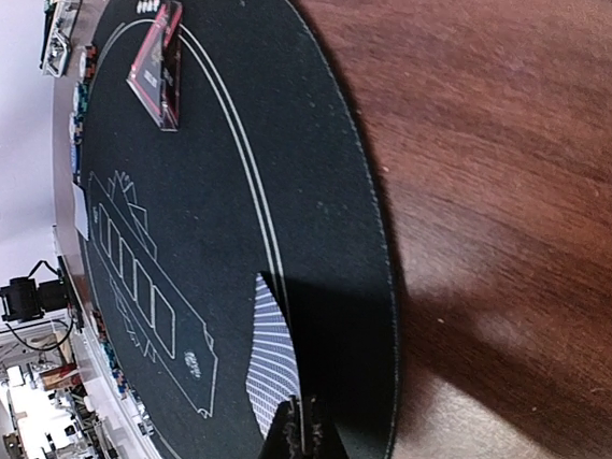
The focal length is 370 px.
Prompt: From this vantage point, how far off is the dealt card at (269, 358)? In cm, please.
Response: 13.5 cm

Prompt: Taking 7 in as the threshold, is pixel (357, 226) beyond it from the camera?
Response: no

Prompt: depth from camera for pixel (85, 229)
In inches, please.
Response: 15.4 in

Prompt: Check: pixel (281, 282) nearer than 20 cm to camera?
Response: yes

